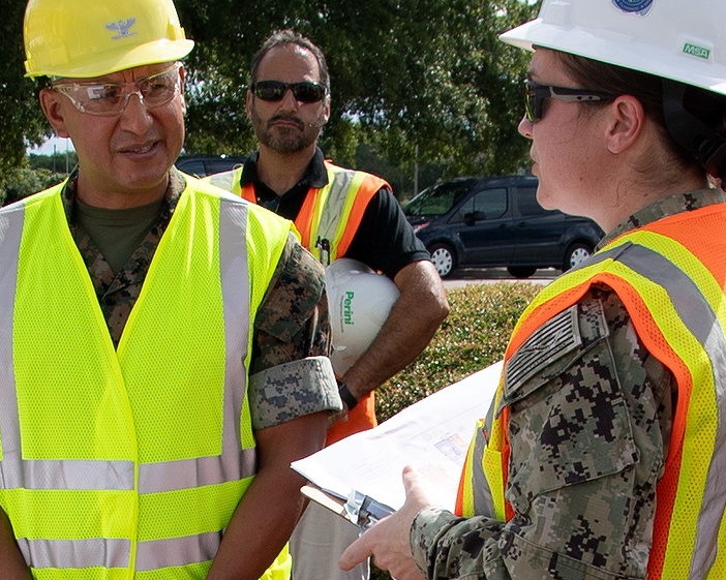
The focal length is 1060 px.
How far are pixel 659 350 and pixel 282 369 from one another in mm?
1048

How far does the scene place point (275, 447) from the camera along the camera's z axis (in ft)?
7.78

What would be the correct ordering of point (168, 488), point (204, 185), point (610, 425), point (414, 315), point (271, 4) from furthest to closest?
point (271, 4), point (414, 315), point (204, 185), point (168, 488), point (610, 425)

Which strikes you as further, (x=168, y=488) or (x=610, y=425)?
(x=168, y=488)

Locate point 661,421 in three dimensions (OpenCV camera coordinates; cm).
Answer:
(43, 19, 152)

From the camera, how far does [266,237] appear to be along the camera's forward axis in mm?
2422

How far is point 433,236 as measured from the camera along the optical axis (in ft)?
64.7

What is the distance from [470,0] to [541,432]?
19.8 m

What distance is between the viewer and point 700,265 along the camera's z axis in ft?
5.37

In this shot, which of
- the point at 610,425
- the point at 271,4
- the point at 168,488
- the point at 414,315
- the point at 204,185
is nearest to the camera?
the point at 610,425

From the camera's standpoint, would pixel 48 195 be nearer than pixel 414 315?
Yes

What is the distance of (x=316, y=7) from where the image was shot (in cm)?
1880

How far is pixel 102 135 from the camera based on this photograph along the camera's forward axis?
246 cm

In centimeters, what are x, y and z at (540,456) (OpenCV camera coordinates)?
(25, 24, 151)

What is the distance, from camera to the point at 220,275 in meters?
2.35

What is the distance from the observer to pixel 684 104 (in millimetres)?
1667

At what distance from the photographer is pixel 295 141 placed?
3.89m

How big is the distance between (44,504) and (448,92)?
18576 millimetres

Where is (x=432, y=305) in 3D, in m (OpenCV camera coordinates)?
(0.25, 0.05, 3.71)

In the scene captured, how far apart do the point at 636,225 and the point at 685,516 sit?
46cm

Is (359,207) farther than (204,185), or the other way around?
(359,207)

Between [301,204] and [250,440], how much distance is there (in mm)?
1605

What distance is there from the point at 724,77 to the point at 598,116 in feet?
0.68
